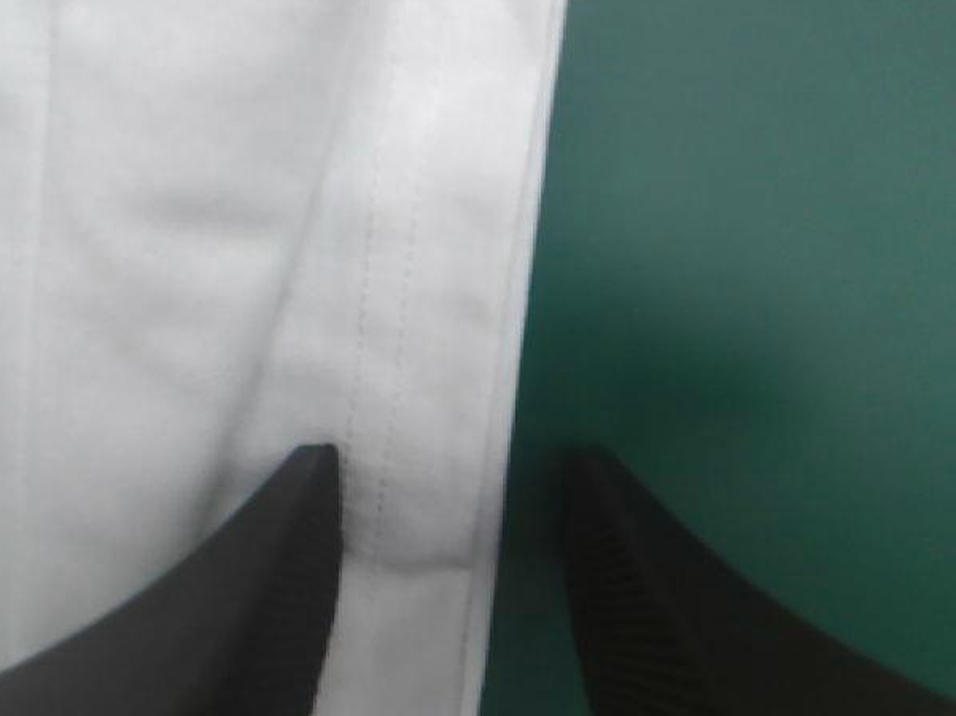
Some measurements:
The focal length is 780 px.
Query: left shift needed to align gripper with the cloth at pixel (240, 175)? Return a boolean.
Result: True
Query: Report the depth value at the cloth at pixel (240, 175). Report lengths in inches.
Result: Approx. 4.4 inches.
